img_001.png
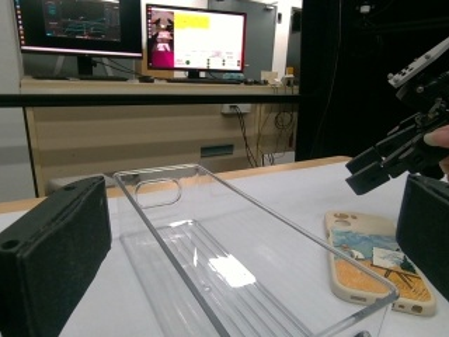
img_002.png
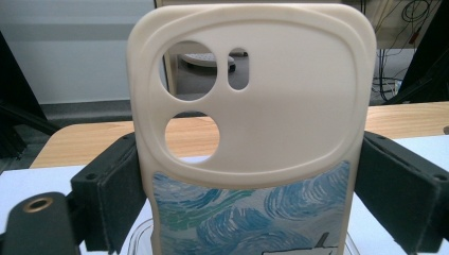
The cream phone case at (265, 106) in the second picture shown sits 0.07 metres from the camera.
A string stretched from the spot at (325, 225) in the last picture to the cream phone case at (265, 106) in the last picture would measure 0.05 metres.
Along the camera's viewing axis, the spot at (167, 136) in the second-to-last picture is 1.58 metres out.
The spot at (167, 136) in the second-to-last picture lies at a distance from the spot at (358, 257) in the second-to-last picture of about 1.38 metres.
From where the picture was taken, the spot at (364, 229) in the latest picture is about 0.19 metres away.
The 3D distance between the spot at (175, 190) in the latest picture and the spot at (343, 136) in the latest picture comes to 0.06 metres.
